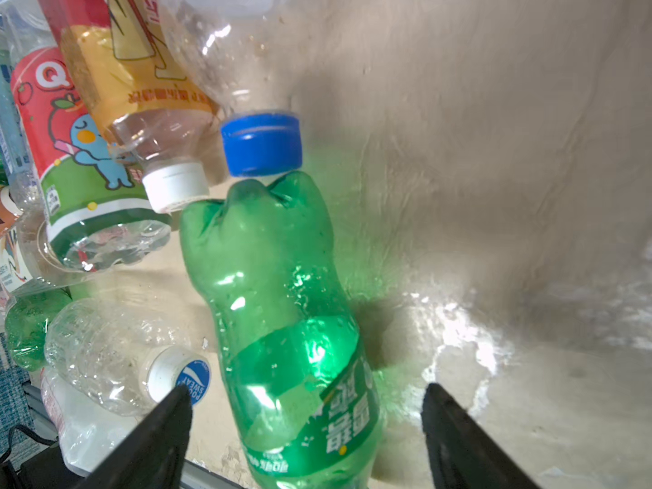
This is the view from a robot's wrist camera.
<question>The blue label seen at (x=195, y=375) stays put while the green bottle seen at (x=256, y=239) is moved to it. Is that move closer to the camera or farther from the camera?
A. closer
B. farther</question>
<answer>B</answer>
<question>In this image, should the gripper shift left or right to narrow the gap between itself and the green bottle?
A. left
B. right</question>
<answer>A</answer>
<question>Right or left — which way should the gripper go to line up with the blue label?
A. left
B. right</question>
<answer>A</answer>
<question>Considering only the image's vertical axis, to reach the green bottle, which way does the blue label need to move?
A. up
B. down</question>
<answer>A</answer>
